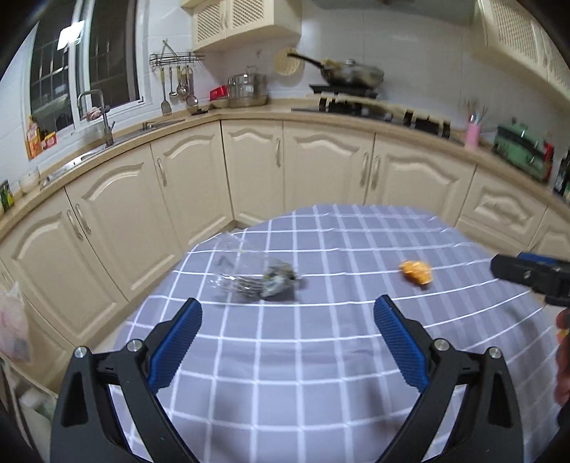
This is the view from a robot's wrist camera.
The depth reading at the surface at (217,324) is 0.19 m.
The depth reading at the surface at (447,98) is 0.79 m.
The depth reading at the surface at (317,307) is 0.20 m.
